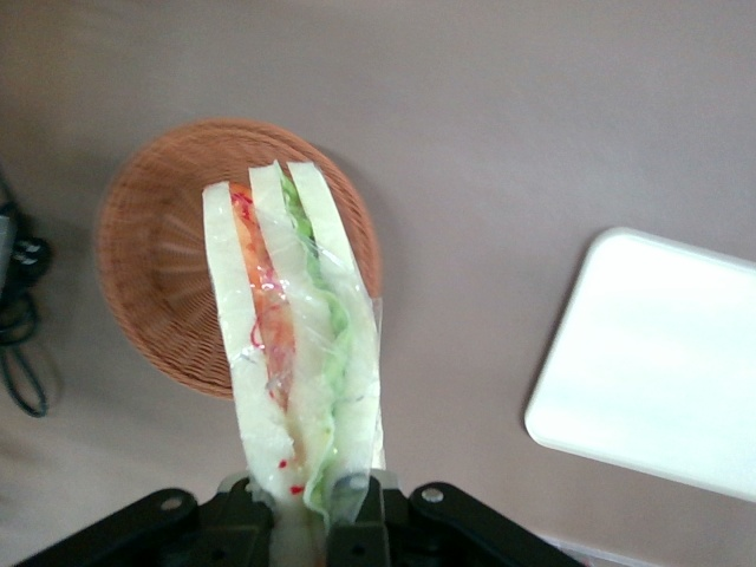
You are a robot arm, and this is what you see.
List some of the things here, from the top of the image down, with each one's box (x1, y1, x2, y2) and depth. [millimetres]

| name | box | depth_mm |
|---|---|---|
| brown wicker basket | [97, 119, 382, 398] | 512 |
| white rectangular tray | [526, 229, 756, 501] | 528 |
| black cable | [0, 289, 48, 418] | 539 |

